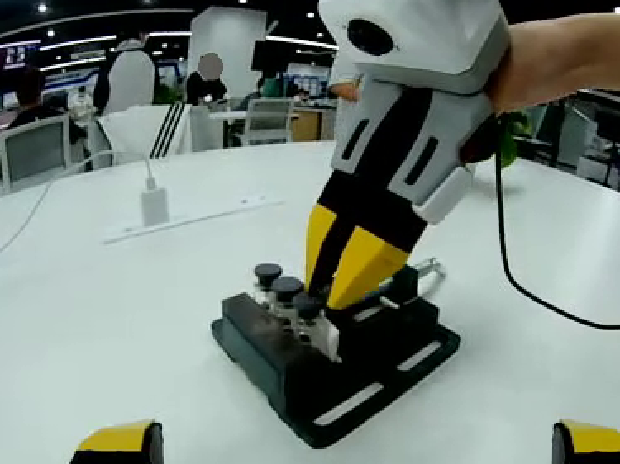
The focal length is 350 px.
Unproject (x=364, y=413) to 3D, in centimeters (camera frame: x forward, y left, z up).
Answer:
(18.6, -3.1, -10.7)

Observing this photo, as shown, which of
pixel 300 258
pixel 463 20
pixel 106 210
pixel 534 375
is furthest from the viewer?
pixel 106 210

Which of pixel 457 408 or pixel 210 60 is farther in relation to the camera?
pixel 210 60

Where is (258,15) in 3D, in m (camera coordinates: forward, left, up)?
(4.849, 0.913, 3.513)

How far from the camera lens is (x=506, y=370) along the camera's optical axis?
8.62 inches

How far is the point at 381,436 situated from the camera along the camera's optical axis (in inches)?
6.80

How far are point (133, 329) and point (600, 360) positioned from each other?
1.352ft

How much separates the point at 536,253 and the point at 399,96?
1.300ft

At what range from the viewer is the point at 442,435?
170mm

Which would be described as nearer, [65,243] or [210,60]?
[65,243]

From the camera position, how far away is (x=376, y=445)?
0.167 m

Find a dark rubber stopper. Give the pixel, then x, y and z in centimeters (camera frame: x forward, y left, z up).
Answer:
[290,288], at (20.7, 1.2, -3.3)

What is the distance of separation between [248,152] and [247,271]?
0.780 m

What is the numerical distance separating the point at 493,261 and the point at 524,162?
4.552 feet

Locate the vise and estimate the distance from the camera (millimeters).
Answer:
(336, 362), 198 millimeters

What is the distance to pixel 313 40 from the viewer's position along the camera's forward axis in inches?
219.90

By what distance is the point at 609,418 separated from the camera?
0.157m

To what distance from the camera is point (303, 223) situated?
494 millimetres

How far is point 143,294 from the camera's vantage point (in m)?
0.309
